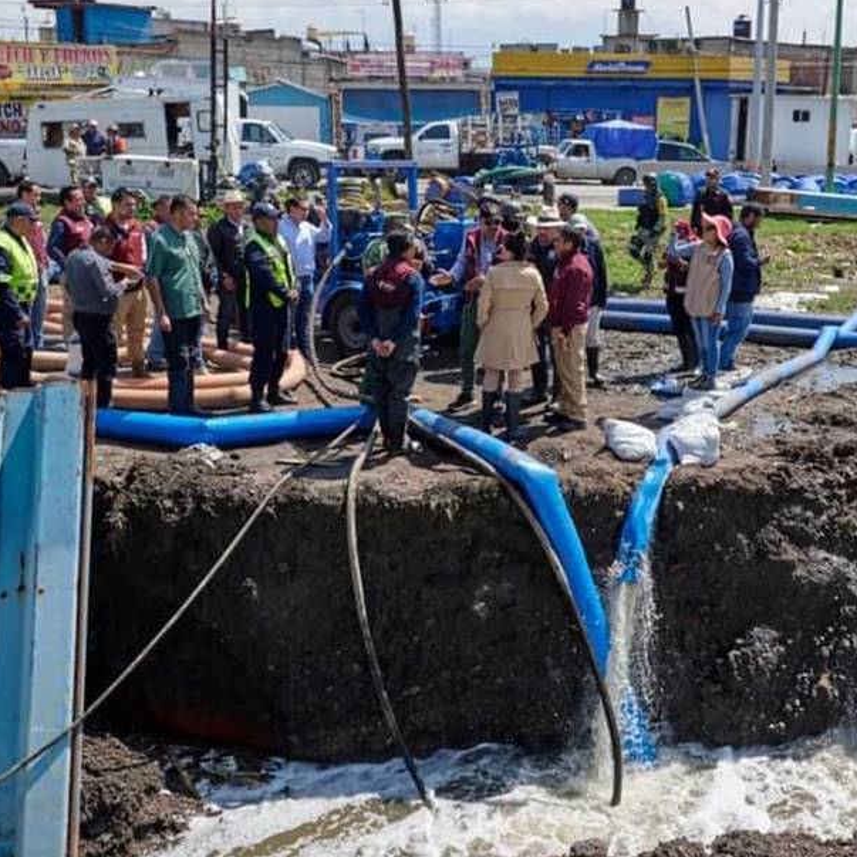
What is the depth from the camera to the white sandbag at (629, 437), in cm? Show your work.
Edges: (603, 440), (657, 440)
True size across the view ≈ 36.3 cm
Size in the image = 657 − 603 = 54 px
Focal length ≈ 1220 px
Distance from the camera = focal length × true size / size in the image = 1220 × 36.3 / 54 = 820.1 cm
